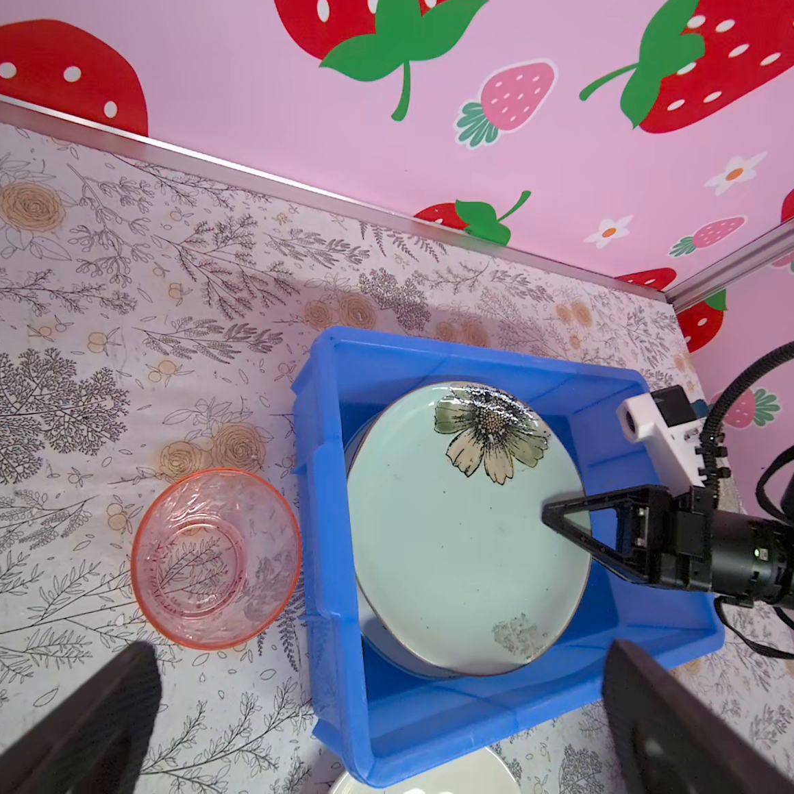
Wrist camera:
How far left or right should I steer the arm to line up with the plate @ x=470, y=578 (centimetres)? Leave out the unit. Use signs: + is right.
=> +6.8
How far left or right should I steer the arm to line up with the blue plastic bin @ x=397, y=721 (centimetres)? Leave out the unit. Use signs: + is right.
=> +1.0
Along the approach direction, how far is the plate @ x=470, y=578 past the fingertips (centimetres)? Leave out the unit.
=> 19.7
